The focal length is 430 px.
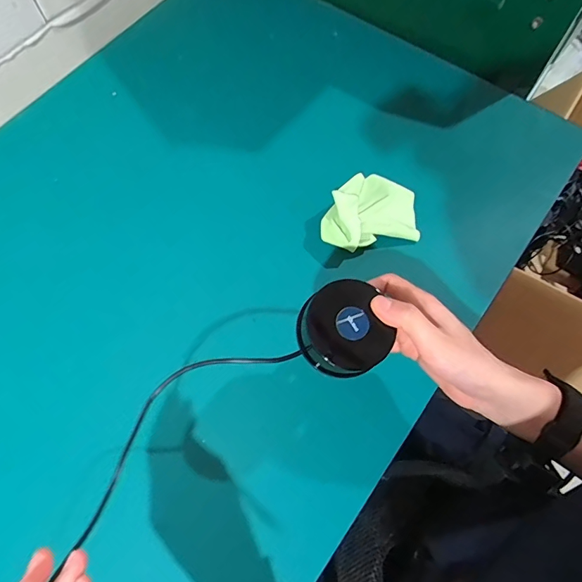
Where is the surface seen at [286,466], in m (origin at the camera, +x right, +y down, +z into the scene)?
(-0.004, 0.163, 0.400)

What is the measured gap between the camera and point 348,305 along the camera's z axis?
12.69 inches

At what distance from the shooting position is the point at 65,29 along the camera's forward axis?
1.807ft

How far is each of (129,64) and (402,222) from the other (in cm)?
43.2

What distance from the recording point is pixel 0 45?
49.6cm

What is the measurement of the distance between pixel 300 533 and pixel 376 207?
1.057 feet

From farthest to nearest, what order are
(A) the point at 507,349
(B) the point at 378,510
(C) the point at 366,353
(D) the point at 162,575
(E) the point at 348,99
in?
(A) the point at 507,349
(E) the point at 348,99
(B) the point at 378,510
(D) the point at 162,575
(C) the point at 366,353

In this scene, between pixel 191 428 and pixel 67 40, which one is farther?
pixel 67 40

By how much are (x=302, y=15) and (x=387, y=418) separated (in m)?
0.535

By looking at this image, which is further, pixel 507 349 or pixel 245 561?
pixel 507 349

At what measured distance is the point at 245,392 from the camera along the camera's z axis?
41.8 centimetres

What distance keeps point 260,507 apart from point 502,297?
50.4 cm

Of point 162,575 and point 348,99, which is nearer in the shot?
point 162,575

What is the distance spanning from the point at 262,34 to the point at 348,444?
543mm

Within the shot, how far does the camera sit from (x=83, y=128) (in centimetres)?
55.5

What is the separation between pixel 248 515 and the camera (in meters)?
0.378

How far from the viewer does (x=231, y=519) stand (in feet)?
1.236

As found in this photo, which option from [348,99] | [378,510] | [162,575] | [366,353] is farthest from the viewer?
[348,99]

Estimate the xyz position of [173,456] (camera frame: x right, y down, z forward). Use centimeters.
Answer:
(-10.8, 15.2, 39.7)

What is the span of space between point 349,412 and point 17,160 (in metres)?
0.497

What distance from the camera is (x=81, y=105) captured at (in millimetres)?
565

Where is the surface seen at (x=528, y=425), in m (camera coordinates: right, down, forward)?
(0.180, 0.102, 0.329)

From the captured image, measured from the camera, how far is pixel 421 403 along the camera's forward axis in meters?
0.399
